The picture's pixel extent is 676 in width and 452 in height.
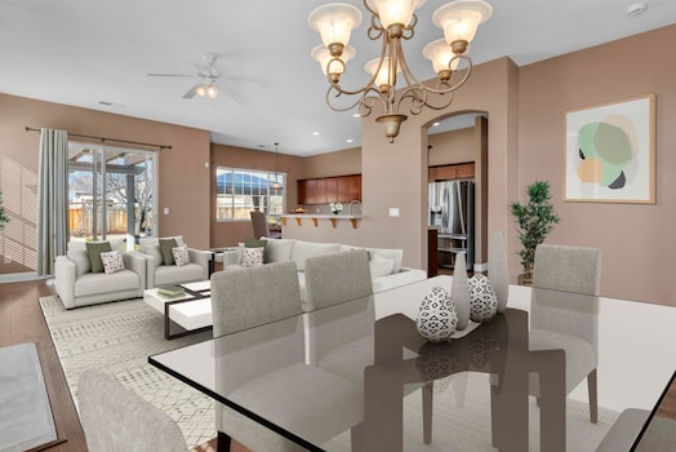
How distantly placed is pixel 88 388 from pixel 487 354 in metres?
1.26

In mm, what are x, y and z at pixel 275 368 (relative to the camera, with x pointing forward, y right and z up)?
(1382, -235, -526)

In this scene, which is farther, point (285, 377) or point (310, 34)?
point (310, 34)

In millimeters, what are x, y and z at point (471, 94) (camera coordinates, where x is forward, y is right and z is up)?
(4390, 1573, 1559)

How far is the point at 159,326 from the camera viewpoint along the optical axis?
354cm

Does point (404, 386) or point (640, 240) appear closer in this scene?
point (404, 386)

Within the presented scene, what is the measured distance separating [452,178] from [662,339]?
5.94 metres

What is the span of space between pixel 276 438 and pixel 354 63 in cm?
402

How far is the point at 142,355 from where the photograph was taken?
2.88m

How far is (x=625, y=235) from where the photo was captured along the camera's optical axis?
380 cm

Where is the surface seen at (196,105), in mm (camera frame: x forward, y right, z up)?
(5879, -2320, 1978)

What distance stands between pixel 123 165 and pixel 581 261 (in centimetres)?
719

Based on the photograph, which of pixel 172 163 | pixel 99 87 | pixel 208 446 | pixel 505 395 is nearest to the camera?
pixel 505 395

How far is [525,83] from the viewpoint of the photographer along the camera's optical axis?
430 centimetres

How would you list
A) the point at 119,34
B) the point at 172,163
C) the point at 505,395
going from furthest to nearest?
the point at 172,163
the point at 119,34
the point at 505,395

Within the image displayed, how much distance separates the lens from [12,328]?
342cm

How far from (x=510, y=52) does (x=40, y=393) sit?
497 centimetres

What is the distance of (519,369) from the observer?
4.17 feet

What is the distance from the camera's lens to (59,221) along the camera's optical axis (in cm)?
573

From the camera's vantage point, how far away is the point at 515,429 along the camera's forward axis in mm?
1039

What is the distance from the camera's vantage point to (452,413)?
1086mm

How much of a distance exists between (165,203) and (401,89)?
4.96 metres

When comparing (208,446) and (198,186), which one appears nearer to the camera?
(208,446)
